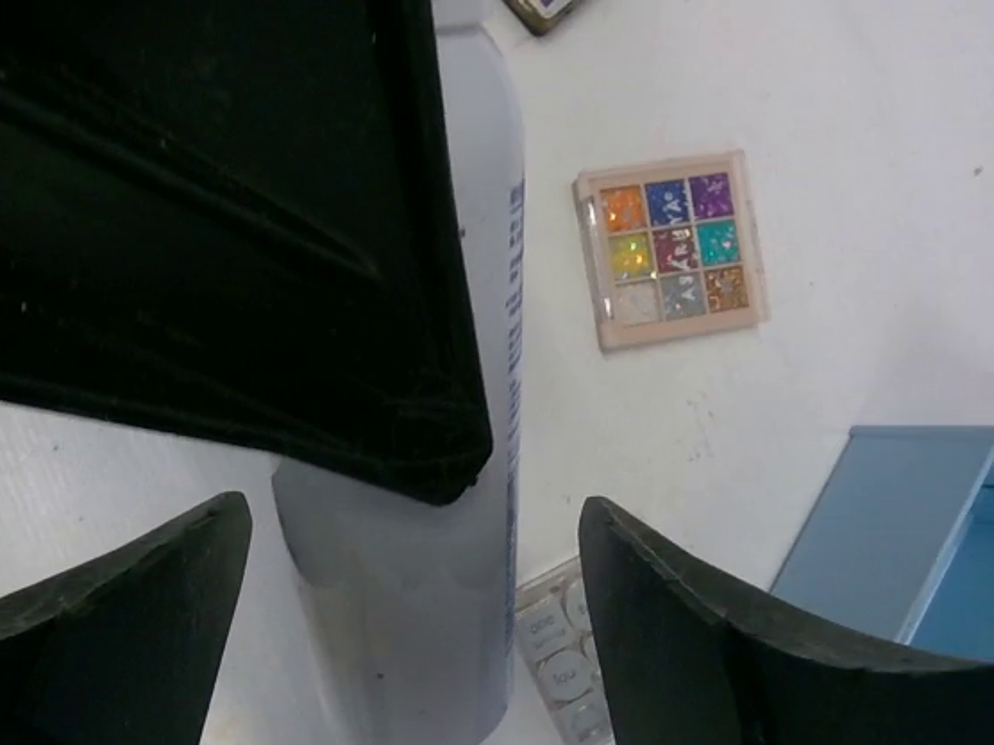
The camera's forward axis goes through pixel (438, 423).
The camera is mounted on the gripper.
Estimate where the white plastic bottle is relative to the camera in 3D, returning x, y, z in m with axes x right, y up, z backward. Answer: [-0.005, -0.025, -0.111]
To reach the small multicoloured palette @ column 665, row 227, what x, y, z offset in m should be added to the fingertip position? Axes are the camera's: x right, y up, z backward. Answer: [0.099, 0.099, -0.136]
